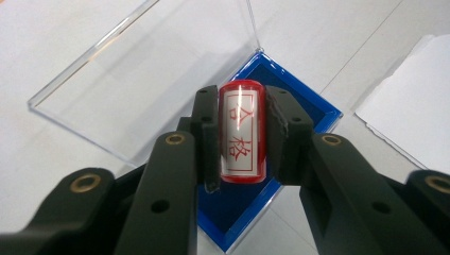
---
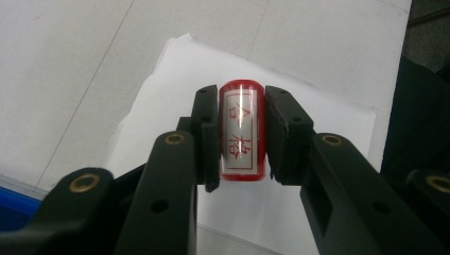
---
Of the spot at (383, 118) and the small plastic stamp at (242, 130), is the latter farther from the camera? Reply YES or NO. NO
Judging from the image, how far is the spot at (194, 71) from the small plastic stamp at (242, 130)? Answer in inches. 2.6 inches
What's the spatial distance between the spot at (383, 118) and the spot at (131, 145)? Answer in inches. 6.7 inches
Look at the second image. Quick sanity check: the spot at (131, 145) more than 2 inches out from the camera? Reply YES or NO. YES
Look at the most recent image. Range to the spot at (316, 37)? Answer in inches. 6.6 inches
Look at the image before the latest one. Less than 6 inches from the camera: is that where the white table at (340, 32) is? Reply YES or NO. NO
